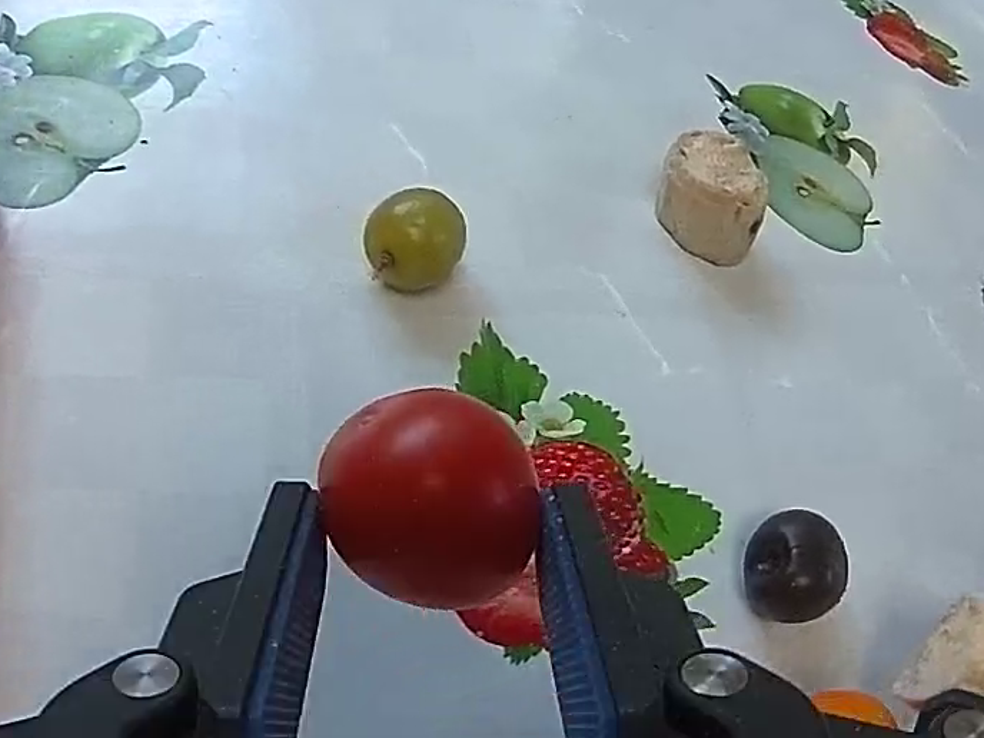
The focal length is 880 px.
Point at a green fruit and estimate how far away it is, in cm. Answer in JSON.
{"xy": [411, 242], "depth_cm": 22.1}
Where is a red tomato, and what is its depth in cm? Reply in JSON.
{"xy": [426, 481], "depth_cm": 11.3}
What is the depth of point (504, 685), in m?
0.175
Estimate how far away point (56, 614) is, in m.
0.163
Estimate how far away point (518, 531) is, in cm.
11.6
